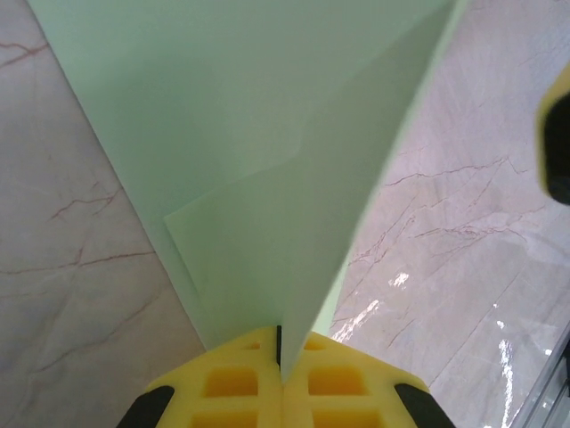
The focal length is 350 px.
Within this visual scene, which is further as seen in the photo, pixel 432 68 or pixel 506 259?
pixel 506 259

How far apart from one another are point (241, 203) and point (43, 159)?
44 millimetres

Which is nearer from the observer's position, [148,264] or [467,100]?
[148,264]

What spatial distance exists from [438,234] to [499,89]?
8.0 centimetres

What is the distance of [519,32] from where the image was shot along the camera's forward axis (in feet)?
0.561

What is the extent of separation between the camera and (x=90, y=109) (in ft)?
0.224

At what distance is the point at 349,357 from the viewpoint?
0.235ft

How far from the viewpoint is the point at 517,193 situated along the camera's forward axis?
18.8cm

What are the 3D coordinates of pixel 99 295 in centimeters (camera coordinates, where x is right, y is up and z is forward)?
(-3.8, -1.7, 7.2)

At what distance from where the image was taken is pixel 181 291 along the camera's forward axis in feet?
0.272

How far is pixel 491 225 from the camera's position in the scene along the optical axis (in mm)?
173

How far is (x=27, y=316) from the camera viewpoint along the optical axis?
65mm

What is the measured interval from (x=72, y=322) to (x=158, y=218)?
27mm

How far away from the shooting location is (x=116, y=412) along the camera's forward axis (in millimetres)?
77

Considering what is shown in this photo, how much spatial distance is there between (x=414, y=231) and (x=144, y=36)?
0.364ft

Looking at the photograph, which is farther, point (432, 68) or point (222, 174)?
point (432, 68)

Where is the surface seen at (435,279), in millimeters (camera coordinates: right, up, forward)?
(66, -27, 147)

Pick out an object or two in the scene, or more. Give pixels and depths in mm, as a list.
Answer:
- folded paper sheet (266,133): 95 mm
